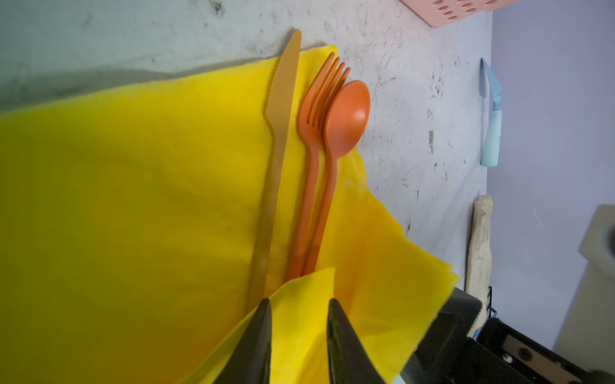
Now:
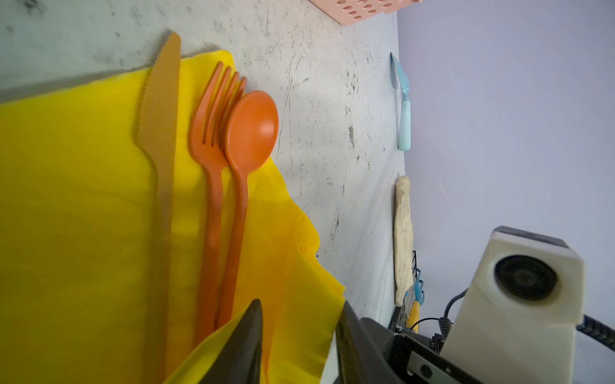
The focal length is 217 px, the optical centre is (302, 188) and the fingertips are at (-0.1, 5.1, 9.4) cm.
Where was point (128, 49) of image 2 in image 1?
[266, 42]
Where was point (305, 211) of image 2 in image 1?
[382, 203]
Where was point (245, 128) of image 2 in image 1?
[343, 113]
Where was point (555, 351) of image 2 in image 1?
out of view
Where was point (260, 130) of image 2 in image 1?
[354, 117]
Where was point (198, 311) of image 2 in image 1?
[287, 267]
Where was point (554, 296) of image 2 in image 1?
out of view
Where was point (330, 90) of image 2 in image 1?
[414, 91]
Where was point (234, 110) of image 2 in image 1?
[337, 96]
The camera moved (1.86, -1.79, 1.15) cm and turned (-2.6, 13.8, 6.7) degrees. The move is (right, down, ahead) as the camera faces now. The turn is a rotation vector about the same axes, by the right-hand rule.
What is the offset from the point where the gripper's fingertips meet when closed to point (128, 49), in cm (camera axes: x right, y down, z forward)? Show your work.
In image 1: (266, 42)
Lens distortion: small
With the camera's turn undone = (266, 42) rotated by (2.6, -13.8, -6.7) degrees = (186, 23)
Disparity in x = 186 - 128 = 58 px
Pixels from centre = 186 - 302 = -116 px
Depth = (focal length * move right - pixels from centre * move ahead) / disparity = (217 * 1.86 - (-116) * 1.15) / 58 = (403.62 - (-133.4)) / 58 = 537.02 / 58 = 9.3 cm
Right of the camera: about -7.4 cm
Down from the camera: about -5.6 cm
Offset = (right, down, depth) - fingertips = (-7.4, -5.6, 9.3) - (-0.1, 5.1, 9.4) = (-7.3, -10.7, -0.1) cm
Is that point where the fingertips would close? no
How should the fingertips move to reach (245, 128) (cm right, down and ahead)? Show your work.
In image 1: (343, 113)
Lens distortion: small
With the camera's turn undone = (343, 113) rotated by (2.6, -13.8, -6.7) degrees = (281, 101)
Disparity in x = 281 - 245 = 36 px
Pixels from centre = 281 - 302 = -21 px
Depth = (focal length * move right - pixels from centre * move ahead) / disparity = (217 * 1.86 - (-21) * 1.15) / 36 = (403.62 - (-24.15)) / 36 = 427.77 / 36 = 11.9 cm
Right of the camera: about -3.1 cm
Down from the camera: about -3.1 cm
Offset = (right, down, depth) - fingertips = (-3.1, -3.1, 11.9) - (-0.1, 5.1, 9.4) = (-3.0, -8.2, 2.5) cm
Is that point where the fingertips would close? no
